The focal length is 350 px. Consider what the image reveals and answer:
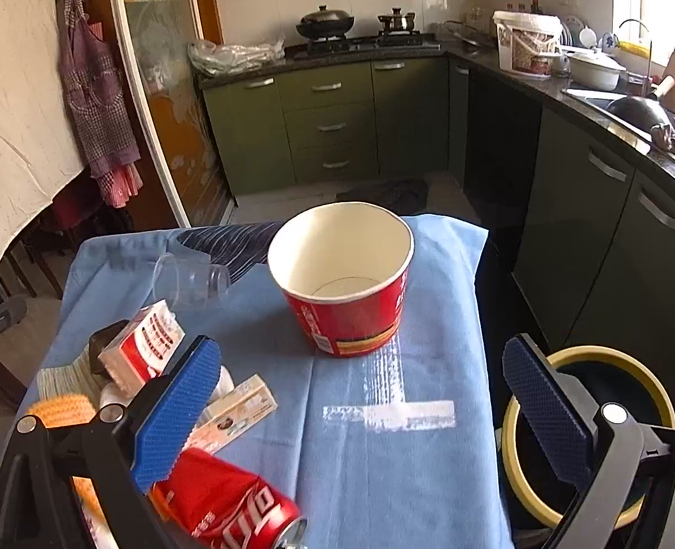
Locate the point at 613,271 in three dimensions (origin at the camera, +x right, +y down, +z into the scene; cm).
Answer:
(62.0, 0.8, 60.2)

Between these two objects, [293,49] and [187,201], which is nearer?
[187,201]

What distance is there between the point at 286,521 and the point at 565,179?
939 millimetres

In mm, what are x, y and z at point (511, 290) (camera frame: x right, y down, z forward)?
(649, 70, 1189)

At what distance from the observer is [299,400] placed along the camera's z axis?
12.41 inches

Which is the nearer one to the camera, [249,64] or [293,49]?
[249,64]

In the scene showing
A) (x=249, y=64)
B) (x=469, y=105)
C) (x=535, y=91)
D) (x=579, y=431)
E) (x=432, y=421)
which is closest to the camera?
(x=579, y=431)

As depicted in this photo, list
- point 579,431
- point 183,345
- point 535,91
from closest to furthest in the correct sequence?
point 579,431, point 183,345, point 535,91

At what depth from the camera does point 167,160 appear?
4.108 feet

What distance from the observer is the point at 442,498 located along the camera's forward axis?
227mm

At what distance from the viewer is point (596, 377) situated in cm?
34.0

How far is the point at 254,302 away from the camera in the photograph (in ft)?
1.367

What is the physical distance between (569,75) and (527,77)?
20.6cm

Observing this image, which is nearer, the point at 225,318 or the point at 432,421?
the point at 432,421

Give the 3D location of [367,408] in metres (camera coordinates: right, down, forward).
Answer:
(0.026, 0.122, 0.299)

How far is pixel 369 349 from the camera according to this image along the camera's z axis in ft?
1.103

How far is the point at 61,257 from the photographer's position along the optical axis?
1911mm

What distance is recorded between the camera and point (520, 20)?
75.2cm

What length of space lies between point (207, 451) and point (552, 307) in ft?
3.351

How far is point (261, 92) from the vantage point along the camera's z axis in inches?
60.58

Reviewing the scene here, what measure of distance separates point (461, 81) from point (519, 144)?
1.859 ft

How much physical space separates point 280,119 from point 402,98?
2.082 feet

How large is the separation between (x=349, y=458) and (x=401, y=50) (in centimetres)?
170.7
